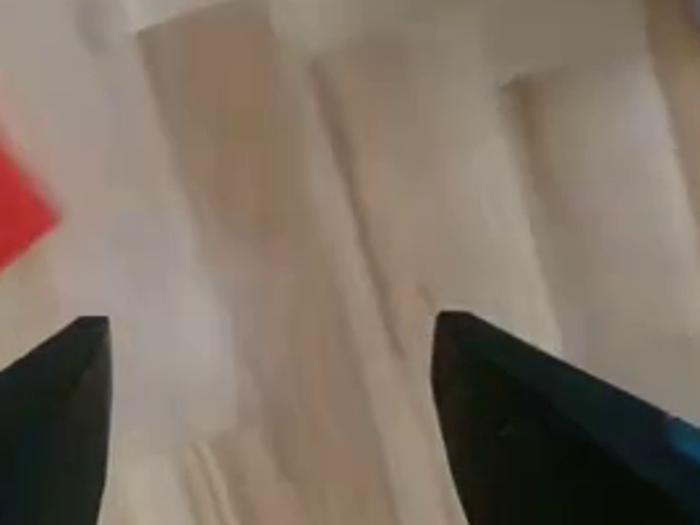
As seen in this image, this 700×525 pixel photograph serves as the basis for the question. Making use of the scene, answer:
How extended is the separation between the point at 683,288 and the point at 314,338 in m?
0.10

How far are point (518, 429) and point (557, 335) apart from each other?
0.574 ft

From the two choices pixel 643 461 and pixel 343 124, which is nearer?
pixel 643 461

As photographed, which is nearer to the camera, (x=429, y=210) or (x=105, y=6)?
(x=105, y=6)

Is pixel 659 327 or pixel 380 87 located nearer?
pixel 380 87

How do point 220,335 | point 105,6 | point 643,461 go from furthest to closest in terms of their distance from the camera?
1. point 220,335
2. point 105,6
3. point 643,461

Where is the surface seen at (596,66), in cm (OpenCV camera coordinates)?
(6.6, -5.4, 24.3)

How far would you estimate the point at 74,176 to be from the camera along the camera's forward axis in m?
0.23

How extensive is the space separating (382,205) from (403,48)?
44 mm

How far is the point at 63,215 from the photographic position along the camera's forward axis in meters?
0.23

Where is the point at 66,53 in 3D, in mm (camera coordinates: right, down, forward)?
(-79, -58, 223)

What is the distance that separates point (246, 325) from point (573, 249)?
95 mm

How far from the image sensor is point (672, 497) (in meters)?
0.07

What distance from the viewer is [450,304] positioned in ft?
0.82

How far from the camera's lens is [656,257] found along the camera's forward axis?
25.6cm

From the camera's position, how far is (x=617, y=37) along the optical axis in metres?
0.24

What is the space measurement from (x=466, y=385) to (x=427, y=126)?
151mm

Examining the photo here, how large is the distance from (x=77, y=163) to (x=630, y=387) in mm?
171

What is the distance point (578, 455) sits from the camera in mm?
78

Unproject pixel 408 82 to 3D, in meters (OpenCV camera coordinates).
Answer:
(0.016, -0.050, 0.237)

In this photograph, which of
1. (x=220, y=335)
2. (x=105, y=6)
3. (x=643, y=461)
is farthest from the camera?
(x=220, y=335)

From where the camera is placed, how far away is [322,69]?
0.766 ft

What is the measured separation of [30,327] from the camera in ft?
0.78
